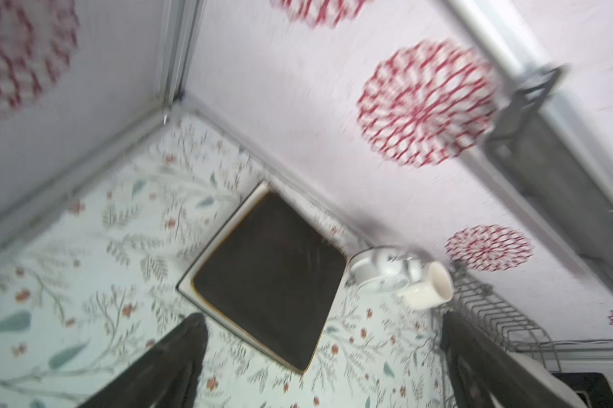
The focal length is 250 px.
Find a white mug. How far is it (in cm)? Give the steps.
Location: (431, 292)
Edge pixels: (410, 307), (449, 272)
Span in pixels = √((449 - 410)² + (307 - 272)²) = 52 px
Physical span ≈ 11.3 cm
Distance from the camera = focal length × physical span / span in pixels = 250 × 11.3 / 52 = 54.3 cm
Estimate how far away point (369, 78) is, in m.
0.376
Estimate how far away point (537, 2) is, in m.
0.260
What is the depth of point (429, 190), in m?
0.495
